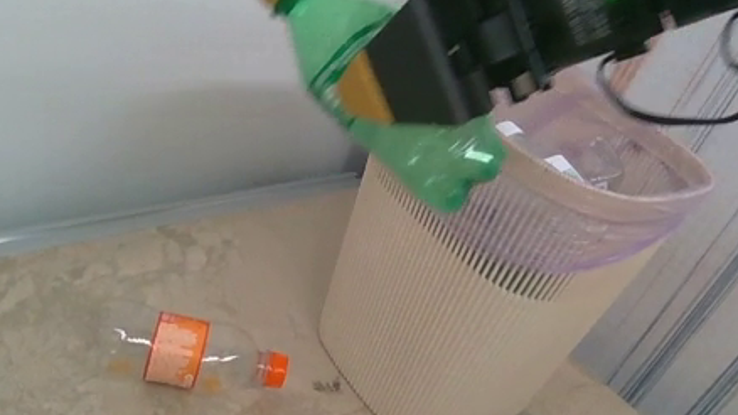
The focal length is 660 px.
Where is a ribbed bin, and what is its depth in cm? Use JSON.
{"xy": [452, 311], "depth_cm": 51.4}
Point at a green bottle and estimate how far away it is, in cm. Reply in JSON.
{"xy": [440, 161], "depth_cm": 34.2}
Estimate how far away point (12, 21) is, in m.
0.59
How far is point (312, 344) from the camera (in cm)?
66.0
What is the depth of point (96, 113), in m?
0.70
